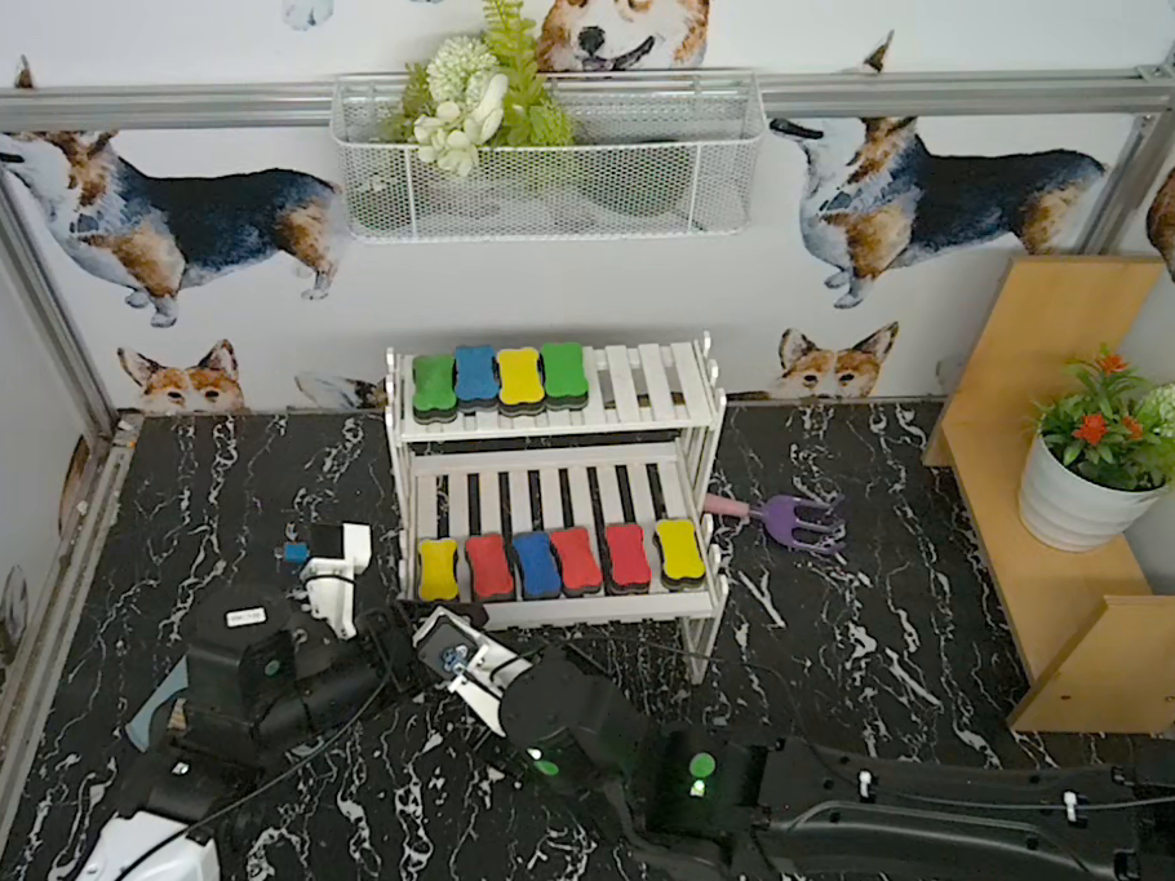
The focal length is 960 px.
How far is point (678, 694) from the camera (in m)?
0.98
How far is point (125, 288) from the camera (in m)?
1.13
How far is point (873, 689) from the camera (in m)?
0.99
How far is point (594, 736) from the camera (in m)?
0.54
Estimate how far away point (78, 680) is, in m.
1.00
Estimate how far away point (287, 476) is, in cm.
117.9
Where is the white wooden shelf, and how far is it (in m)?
(647, 425), 0.849 m
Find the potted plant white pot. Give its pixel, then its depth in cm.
(1108, 443), 90.2 cm
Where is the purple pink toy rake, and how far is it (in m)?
(786, 514), 1.131 m
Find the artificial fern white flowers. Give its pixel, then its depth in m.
(470, 97), 0.803 m
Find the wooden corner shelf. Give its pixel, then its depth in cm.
(1098, 651), 83.1 cm
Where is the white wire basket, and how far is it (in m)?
(639, 137), 0.955 m
